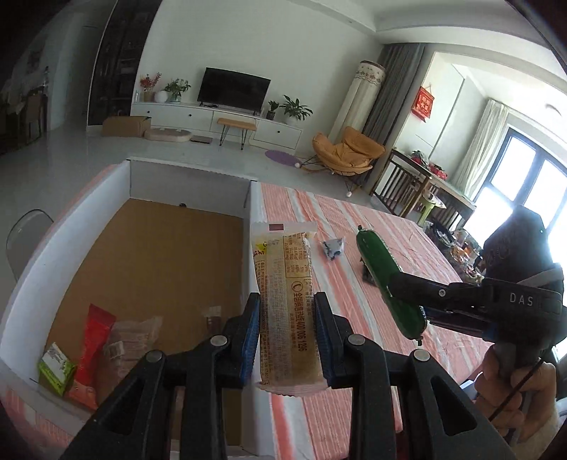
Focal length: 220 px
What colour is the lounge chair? The lounge chair is brownish orange.
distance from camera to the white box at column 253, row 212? ~36 centimeters
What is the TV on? The TV is on the long white cabinet.
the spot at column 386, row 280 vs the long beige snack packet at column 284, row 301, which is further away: The spot at column 386, row 280
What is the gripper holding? A long beige packet.
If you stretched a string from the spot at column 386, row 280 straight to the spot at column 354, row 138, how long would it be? ~273 centimeters
